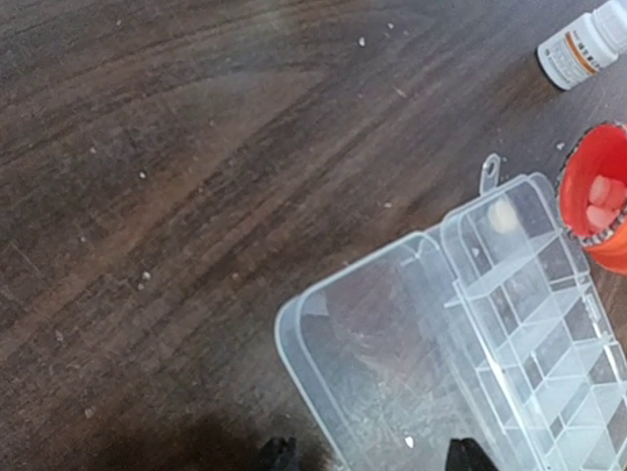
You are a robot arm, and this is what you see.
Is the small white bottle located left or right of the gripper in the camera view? Right.
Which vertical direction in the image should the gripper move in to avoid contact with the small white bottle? Down.
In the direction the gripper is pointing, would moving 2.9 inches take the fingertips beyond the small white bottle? No.
